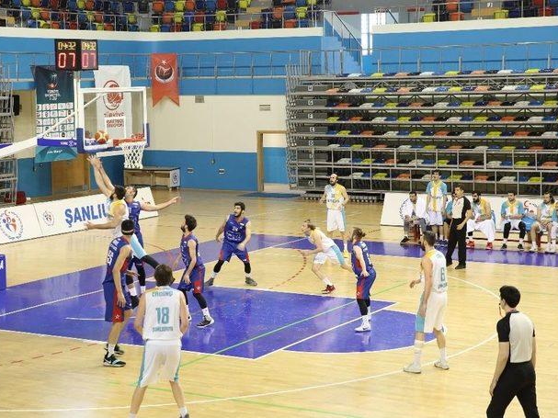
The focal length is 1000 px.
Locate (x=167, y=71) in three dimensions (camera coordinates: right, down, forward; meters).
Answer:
(-4.22, -5.24, 37.85)

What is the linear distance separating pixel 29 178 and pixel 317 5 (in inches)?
485

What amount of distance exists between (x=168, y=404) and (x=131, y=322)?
467cm

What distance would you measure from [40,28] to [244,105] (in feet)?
25.6

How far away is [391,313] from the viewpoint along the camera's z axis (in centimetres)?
1712

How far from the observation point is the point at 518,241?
2430 cm

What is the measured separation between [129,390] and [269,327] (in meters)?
4.01

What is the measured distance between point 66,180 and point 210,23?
27.0 feet

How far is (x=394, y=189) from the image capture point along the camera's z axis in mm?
33930

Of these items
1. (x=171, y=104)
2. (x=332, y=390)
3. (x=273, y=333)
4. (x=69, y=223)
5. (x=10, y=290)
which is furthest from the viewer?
(x=171, y=104)

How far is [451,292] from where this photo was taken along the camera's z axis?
18.9 m

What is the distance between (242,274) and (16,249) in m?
6.84

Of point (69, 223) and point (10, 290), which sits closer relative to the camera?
point (10, 290)

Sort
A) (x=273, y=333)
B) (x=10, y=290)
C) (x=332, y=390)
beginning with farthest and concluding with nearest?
(x=10, y=290) → (x=273, y=333) → (x=332, y=390)

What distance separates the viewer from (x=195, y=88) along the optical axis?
3804 cm

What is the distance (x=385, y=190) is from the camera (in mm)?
33804

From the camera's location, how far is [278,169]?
37.6 metres

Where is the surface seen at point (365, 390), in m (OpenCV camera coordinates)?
(1.09, 2.30, 12.62)

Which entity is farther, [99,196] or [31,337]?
[99,196]

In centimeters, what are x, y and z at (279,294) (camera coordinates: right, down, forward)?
(0, 162, 1886)

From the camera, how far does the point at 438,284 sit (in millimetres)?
13146

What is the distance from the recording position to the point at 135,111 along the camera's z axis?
126 feet

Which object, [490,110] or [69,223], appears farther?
[490,110]
